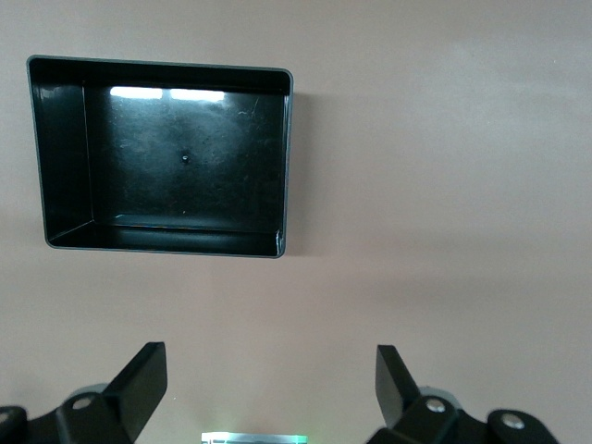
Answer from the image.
**what is distance of the spot at pixel column 75, row 198 to the camera
Answer in m. A rough figure will do.**
0.53 m.

**Tell me the distance from the viewpoint to the spot at pixel column 137, row 25. Answer in m. A rough figure will do.**
0.51 m.

**Tell me the distance between the camera and the spot at pixel column 81, row 263. Answer in m. A rough figure will do.**
0.59 m.

**Do you think the spot at pixel column 567, row 282 or the spot at pixel column 108, row 46 is closer to the camera?**
The spot at pixel column 108, row 46.

**Say the depth of the spot at pixel column 31, row 163. Answer in m. A rough figure will do.**
0.55 m.

